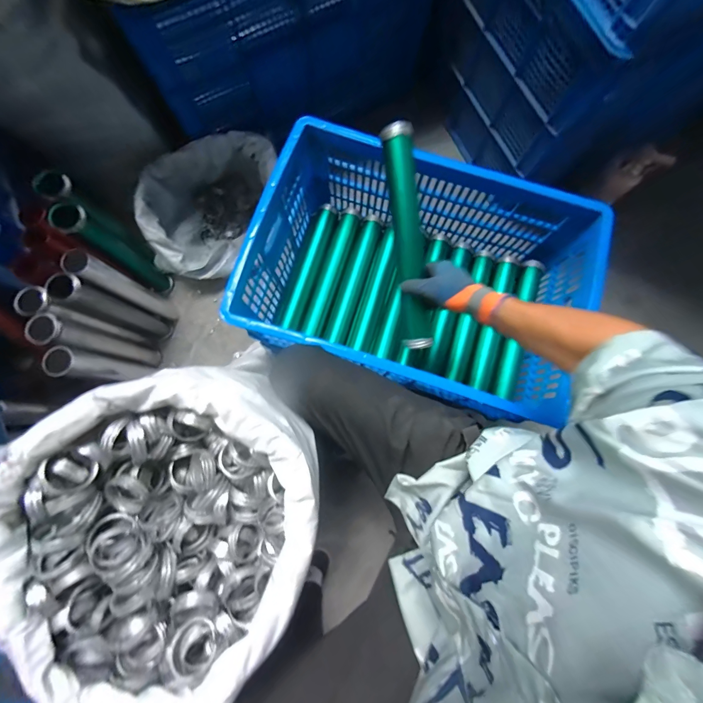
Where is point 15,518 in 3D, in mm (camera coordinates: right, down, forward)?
(-400, 199, 389)

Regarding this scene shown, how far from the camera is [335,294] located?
78.9cm

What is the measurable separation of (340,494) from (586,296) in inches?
29.75

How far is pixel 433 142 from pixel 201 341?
102.0 centimetres

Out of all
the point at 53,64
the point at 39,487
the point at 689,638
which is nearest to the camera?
the point at 689,638

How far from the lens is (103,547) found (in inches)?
16.88

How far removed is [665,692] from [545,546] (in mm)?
128

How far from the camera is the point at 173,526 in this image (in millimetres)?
446

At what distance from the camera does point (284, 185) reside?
669mm

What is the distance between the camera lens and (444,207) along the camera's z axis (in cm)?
75.5

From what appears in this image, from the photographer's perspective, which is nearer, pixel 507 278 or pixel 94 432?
pixel 94 432

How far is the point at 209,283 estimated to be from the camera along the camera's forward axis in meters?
0.97

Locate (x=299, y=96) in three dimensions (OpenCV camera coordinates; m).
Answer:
(-0.145, -0.713, 0.915)

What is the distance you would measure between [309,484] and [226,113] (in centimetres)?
94.3

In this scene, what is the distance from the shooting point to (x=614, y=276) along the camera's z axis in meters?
1.06

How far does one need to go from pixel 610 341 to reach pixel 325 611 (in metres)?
0.82

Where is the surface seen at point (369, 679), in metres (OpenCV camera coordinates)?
(0.025, 0.447, 0.446)

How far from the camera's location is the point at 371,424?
495 mm

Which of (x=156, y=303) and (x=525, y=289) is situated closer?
(x=525, y=289)

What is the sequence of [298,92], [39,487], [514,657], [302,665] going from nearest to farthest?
[514,657]
[39,487]
[302,665]
[298,92]

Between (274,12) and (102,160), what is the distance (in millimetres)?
553

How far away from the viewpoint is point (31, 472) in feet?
1.29

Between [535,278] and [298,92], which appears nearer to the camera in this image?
[535,278]
